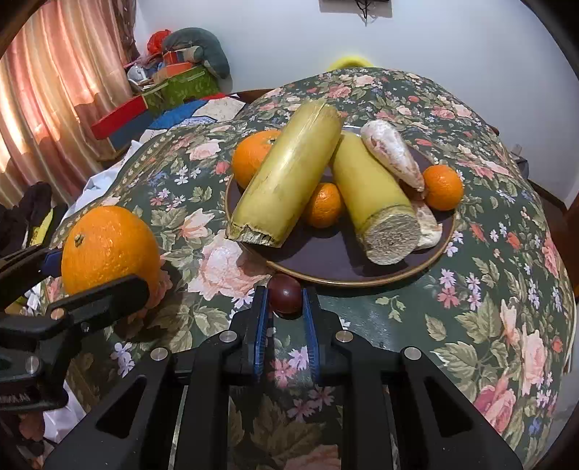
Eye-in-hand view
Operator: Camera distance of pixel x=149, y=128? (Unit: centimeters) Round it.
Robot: 76 cm
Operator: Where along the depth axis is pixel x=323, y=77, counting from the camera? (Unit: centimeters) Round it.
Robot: 49 cm
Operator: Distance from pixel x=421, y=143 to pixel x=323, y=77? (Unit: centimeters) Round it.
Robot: 40 cm
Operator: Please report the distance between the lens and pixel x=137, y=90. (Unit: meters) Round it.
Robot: 1.10 m
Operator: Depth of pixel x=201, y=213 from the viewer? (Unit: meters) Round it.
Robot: 0.19 m
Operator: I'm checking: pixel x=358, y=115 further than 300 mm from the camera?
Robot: yes
